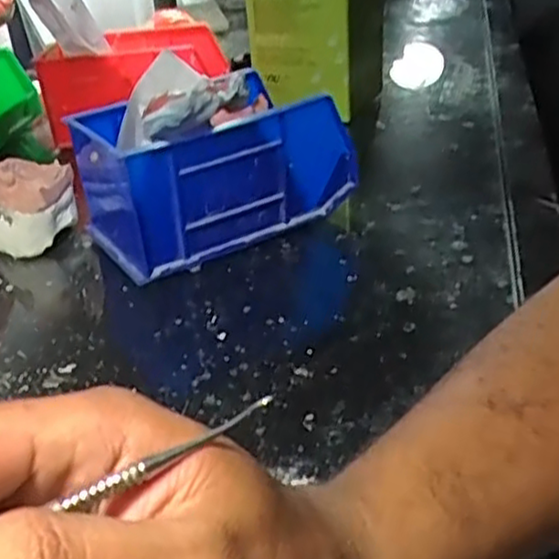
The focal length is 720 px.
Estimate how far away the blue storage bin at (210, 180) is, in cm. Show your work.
Edges: (88, 204), (352, 139)
True size: about 18.8 cm
Apparent size = sqrt((352 - 88)^2 + (204 - 139)^2) = 272 px
Depth = focal length * true size / apparent size = 720 * 18.8 / 272 = 49.8 cm
